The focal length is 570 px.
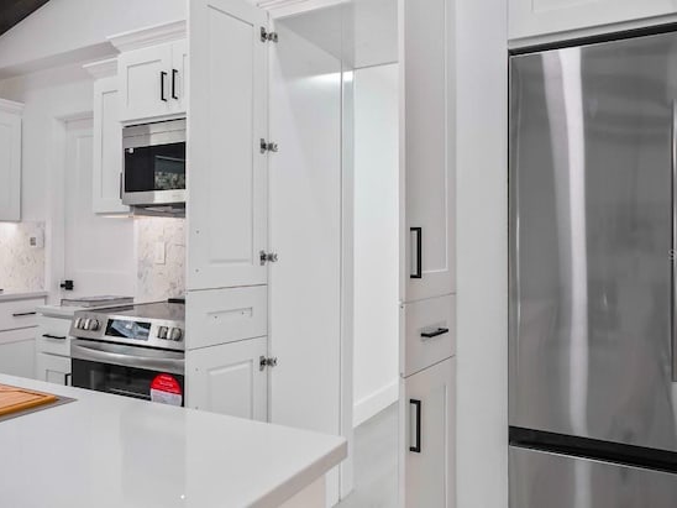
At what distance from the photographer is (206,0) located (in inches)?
87.9

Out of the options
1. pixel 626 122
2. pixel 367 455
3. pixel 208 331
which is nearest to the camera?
pixel 626 122

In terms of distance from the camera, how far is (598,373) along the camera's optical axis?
6.20 feet

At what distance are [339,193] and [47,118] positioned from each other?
2632 mm

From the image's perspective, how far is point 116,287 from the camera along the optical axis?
4034 millimetres

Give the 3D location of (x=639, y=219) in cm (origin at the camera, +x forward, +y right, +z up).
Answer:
(183, 95, 11)

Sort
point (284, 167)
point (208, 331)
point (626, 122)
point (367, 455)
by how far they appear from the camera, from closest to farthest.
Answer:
point (626, 122)
point (208, 331)
point (284, 167)
point (367, 455)

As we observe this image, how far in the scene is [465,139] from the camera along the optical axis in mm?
2133

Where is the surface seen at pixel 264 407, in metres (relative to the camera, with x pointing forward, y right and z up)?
(2.61, -0.34, -0.70)

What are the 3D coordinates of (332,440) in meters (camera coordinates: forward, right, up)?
(1.12, -0.01, -0.36)

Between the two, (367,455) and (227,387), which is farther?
(367,455)

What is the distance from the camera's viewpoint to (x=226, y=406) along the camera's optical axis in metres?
2.37

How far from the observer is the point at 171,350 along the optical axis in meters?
2.38

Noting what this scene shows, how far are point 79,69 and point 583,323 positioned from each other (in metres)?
3.82

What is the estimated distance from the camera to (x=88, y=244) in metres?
4.22

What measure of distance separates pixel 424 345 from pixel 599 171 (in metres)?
0.81

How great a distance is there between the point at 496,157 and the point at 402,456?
1.09 metres

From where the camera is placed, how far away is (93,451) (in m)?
1.02

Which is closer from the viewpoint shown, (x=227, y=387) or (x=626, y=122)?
(x=626, y=122)

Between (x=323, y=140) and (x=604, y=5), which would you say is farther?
(x=323, y=140)

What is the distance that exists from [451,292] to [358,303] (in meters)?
2.50

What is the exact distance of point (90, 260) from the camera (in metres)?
4.19

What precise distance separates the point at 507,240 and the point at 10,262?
4.04 metres
